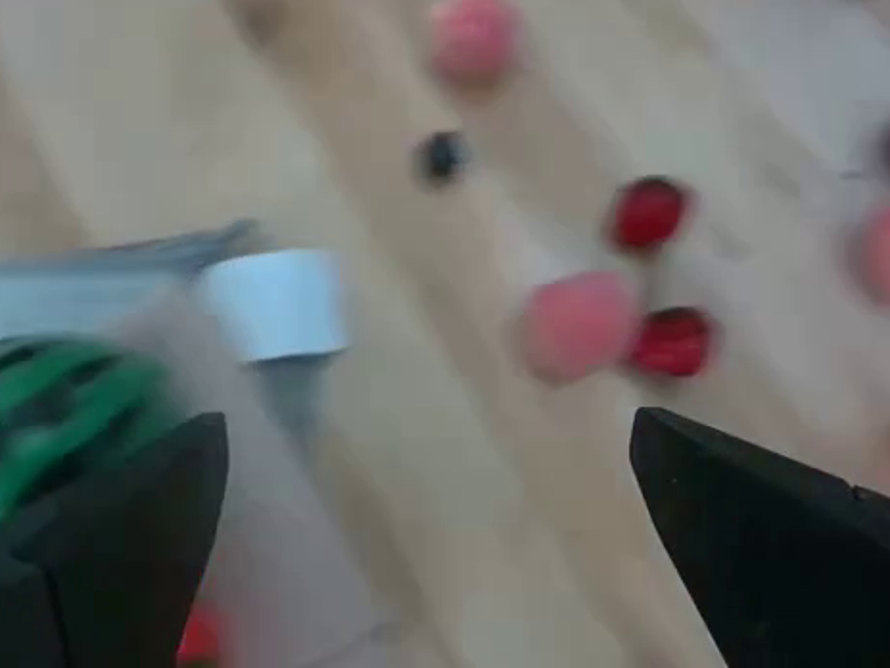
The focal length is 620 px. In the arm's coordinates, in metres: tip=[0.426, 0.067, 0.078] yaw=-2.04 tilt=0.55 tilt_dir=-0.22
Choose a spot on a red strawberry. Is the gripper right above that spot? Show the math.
Red strawberry: pixel (670, 352)
Where the gripper would land: (448, 433)
Offset right in the picture ≈ 0.063 m
Offset up in the picture ≈ 0.023 m
Picture right, in the arm's axes = (cos(yaw), sin(yaw)) = (cos(-2.04), sin(-2.04)) = (-0.452, -0.892)
Picture up, in the arm's axes = (-sin(yaw), cos(yaw)) = (0.892, -0.452)
Move = offset right × picture right + offset up × picture up = 0.063 × (-0.452, -0.892) + 0.023 × (0.892, -0.452) = (-0.008, -0.067) m
Target = tip + move = (0.426, 0.067) + (-0.008, -0.067) = (0.418, 0.000) m
Distance to move = √((-0.008)² + (-0.067)²) = 0.067 m
Lined up (within 0.02 m)? 0.067 ≥ 0.02, so no
